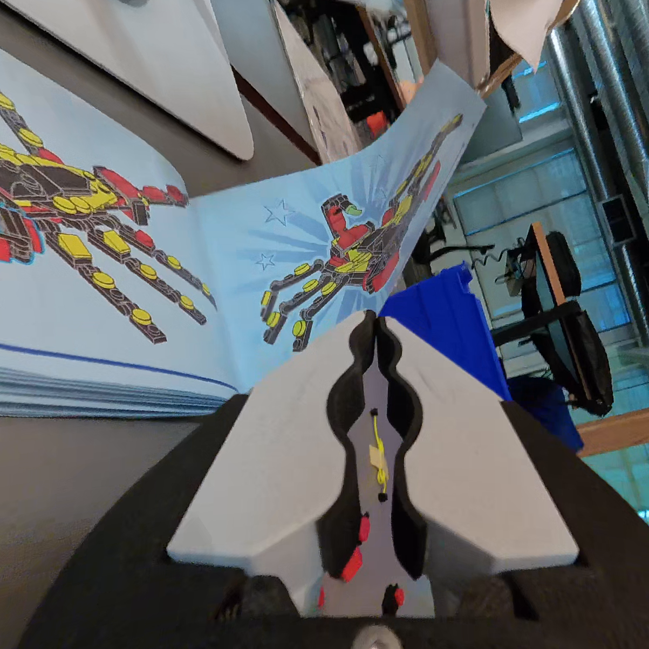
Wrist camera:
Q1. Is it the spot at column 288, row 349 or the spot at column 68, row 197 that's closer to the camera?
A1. The spot at column 68, row 197

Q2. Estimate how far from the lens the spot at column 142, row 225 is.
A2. About 16.0 cm

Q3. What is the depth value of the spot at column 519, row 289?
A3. About 209.3 cm

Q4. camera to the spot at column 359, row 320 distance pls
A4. About 12.3 cm

